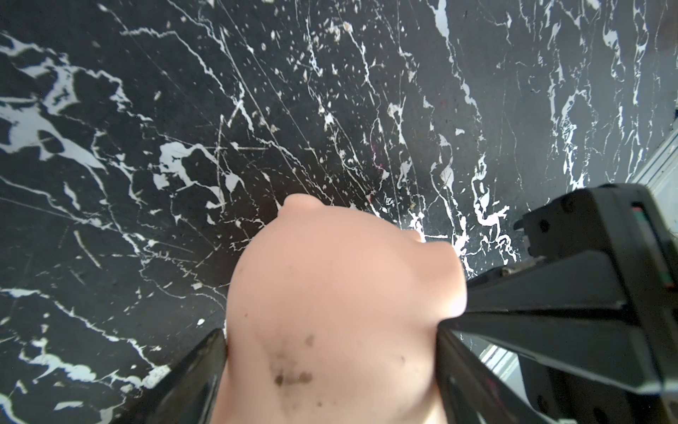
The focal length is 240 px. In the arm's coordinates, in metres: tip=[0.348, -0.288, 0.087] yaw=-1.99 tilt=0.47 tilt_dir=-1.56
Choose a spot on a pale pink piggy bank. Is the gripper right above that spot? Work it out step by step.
Pale pink piggy bank: pixel (342, 293)
Where the gripper would land: (331, 342)
Offset right in the image ~ 0.002 m
Offset up in the image ~ 0.024 m
Image right, in the arm's axes = (cos(yaw), sin(yaw)) = (cos(-1.99), sin(-1.99)) = (-0.407, -0.913)
Image up, in the arm's axes = (-sin(yaw), cos(yaw)) = (0.913, -0.407)
Move = offset right * image right + offset up * image up = 0.002 * (-0.407, -0.913) + 0.024 * (0.913, -0.407) = (0.021, -0.012) m
Target = tip + move = (0.348, -0.288) + (0.021, -0.012) = (0.369, -0.300) m
Distance to move = sqrt(0.021**2 + (-0.012)**2) = 0.024 m
Lined up (within 0.02 m)? 0.024 >= 0.02, so no
